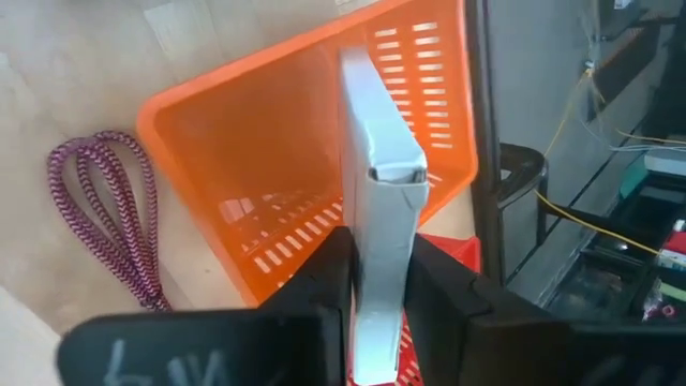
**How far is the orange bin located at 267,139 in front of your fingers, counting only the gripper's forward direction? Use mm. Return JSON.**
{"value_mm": 84}

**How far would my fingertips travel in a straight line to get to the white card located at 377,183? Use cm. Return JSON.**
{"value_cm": 4.5}

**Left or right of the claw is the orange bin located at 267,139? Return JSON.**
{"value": "left"}

